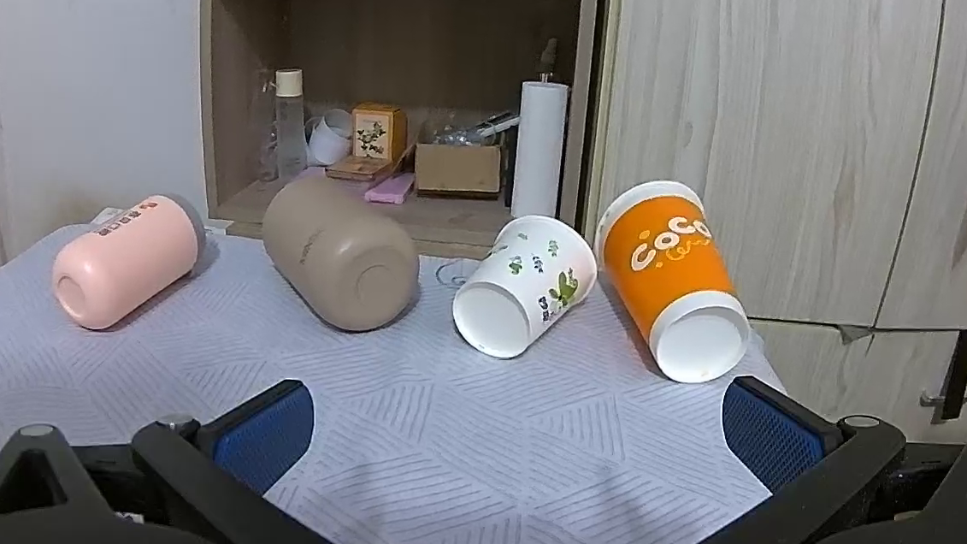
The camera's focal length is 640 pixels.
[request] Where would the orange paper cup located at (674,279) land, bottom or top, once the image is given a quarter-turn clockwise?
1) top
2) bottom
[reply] 2
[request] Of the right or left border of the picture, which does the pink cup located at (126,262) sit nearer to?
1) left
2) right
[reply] 1
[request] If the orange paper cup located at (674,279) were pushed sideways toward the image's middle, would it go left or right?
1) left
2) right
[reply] 1
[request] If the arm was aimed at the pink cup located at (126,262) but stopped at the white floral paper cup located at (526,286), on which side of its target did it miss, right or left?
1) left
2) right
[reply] 2
